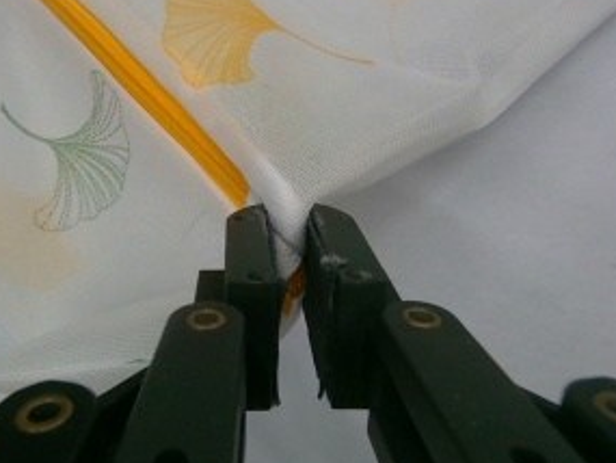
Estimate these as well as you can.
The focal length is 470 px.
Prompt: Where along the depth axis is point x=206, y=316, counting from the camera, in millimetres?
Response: 71 millimetres.

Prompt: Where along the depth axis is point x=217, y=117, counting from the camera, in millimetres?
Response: 133 millimetres.

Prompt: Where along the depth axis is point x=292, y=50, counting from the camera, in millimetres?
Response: 165 millimetres.

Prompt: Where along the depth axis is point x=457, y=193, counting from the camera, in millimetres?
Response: 157 millimetres.

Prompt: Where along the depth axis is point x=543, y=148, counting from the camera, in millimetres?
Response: 159 millimetres.

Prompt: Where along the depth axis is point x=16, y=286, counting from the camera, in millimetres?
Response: 160 millimetres.

